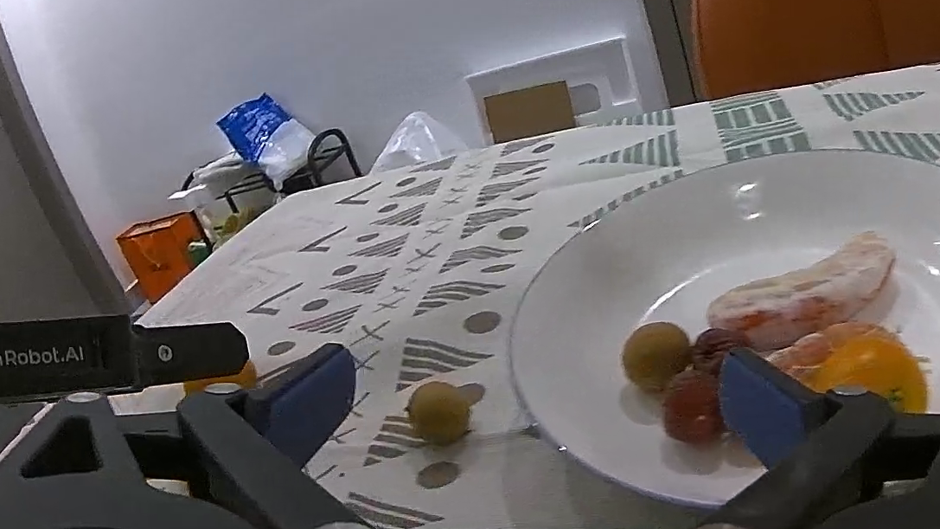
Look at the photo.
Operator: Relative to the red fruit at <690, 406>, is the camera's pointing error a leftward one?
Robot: Yes.
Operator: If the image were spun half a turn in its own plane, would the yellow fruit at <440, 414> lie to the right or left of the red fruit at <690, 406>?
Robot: Right.
